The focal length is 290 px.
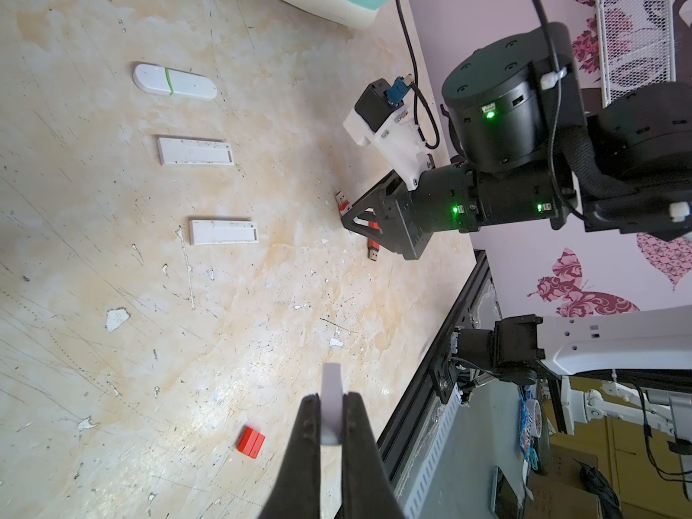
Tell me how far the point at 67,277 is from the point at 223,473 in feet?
0.542

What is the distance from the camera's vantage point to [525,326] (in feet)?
1.477

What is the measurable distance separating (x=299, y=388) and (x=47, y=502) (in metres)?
0.173

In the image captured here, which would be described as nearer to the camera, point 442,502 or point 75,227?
point 75,227

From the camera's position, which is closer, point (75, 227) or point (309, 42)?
point (75, 227)

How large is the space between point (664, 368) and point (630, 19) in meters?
0.502

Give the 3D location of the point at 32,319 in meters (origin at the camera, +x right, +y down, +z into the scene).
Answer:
(-0.165, 0.030, 0.142)

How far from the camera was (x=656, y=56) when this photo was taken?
0.487m

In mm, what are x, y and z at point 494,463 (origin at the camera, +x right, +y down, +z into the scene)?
(308, 399, 646)

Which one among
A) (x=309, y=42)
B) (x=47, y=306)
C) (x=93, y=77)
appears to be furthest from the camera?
(x=309, y=42)

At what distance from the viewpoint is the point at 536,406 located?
2.863ft

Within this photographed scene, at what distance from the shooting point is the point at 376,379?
371mm

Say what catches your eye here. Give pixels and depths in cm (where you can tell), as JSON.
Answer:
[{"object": "green band", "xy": [168, 79]}, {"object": "thin white cover", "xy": [331, 381], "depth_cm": 9.9}]

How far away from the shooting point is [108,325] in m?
0.167

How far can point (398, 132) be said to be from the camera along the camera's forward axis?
0.264m

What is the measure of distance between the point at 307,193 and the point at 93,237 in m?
0.191

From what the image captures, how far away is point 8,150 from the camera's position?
0.139 meters

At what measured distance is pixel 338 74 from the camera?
1.220ft
